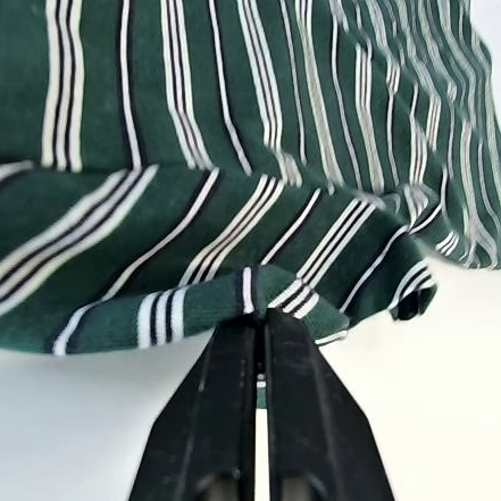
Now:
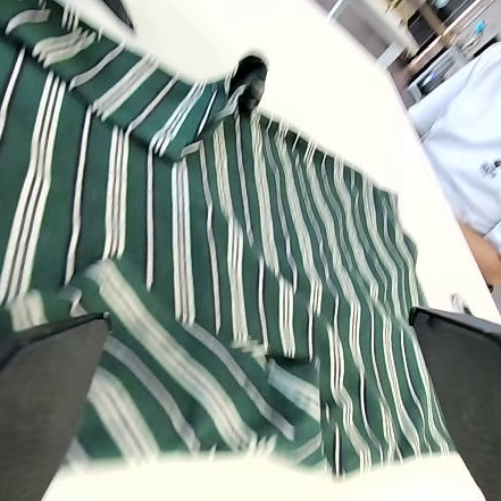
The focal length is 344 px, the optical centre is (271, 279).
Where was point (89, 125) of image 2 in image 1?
out of view
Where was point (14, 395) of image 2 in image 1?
on the gripper
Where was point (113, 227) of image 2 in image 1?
out of view
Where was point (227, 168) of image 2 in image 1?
out of view
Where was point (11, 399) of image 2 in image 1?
on the gripper
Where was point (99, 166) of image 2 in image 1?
out of view
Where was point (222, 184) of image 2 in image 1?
out of view
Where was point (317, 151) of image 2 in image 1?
out of view
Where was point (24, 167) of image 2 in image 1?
out of view
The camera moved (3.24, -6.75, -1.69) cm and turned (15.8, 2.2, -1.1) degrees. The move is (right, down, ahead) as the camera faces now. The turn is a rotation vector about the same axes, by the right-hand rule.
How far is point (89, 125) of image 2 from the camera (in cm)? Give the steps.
Same point in image 1: out of view, so can't triangulate
Depth by eye ≈ 19.0 cm
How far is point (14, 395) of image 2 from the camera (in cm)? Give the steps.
Same point in image 1: it moves with the camera, so can't triangulate
Depth by eye ≈ 6.2 cm
